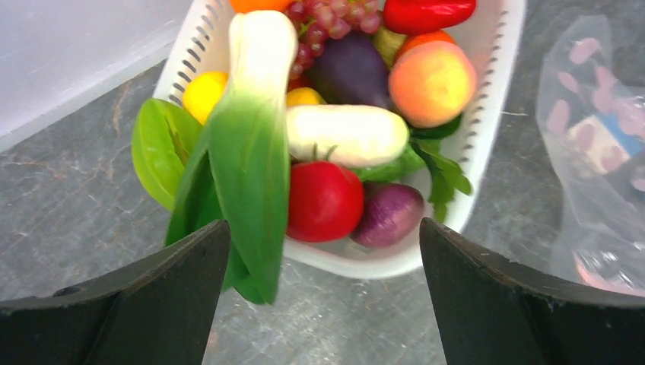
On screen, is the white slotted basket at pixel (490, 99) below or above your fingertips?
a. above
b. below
a
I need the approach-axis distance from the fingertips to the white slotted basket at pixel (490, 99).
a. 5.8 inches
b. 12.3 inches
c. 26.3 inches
a
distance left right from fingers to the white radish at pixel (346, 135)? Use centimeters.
right 1.9 centimeters
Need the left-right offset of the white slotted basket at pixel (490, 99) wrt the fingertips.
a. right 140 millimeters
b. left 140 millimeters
a
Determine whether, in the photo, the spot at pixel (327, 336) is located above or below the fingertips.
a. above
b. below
b
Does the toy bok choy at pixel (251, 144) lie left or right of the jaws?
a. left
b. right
a
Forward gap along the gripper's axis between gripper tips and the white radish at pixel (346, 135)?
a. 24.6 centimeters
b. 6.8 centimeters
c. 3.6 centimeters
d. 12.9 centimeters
d
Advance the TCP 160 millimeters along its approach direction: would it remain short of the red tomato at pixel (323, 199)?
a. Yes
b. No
b
